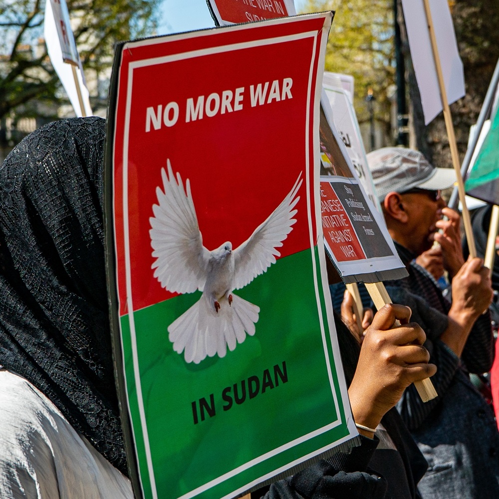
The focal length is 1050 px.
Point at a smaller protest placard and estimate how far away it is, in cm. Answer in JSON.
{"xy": [352, 214], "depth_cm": 164.9}
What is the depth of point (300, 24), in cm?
135.3
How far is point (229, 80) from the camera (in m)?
1.296
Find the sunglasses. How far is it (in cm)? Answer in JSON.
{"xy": [426, 192], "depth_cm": 306.8}
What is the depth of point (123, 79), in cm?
118.7
